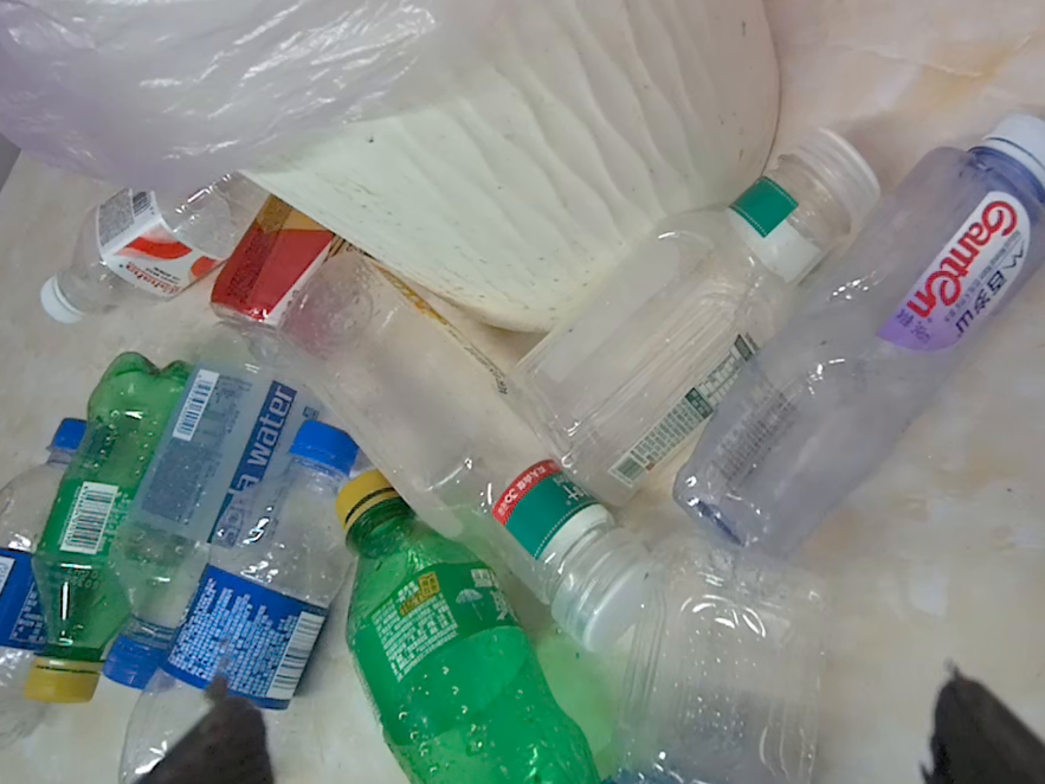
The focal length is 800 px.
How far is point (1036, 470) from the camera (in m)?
0.283
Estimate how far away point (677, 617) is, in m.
0.255
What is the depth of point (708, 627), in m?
0.249
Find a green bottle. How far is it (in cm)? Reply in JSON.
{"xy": [491, 751], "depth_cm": 27.4}
